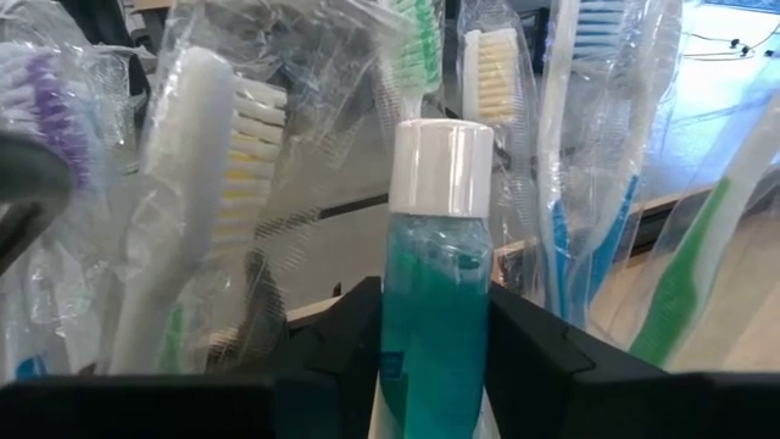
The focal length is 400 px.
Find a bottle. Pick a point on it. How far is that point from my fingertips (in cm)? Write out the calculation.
Where the fingertips would meet: pixel (429, 292), depth ~ 11.0 cm
Bottle: pixel (440, 243), depth ~ 8.5 cm
Forward = object depth - fingertip depth = 8.5 - 11.0 = -2.5 cm
Right of the fingertips ~ 0.0 cm
Down from the fingertips ~ -1.5 cm
Distance = sqrt(forward**2 + right**2 + down**2) = sqrt((-2.5)**2 + 0.0**2 + (-1.5)**2) = 2.9 cm
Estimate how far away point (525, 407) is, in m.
0.072
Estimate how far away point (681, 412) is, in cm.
3.9
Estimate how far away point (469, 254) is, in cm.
8.5
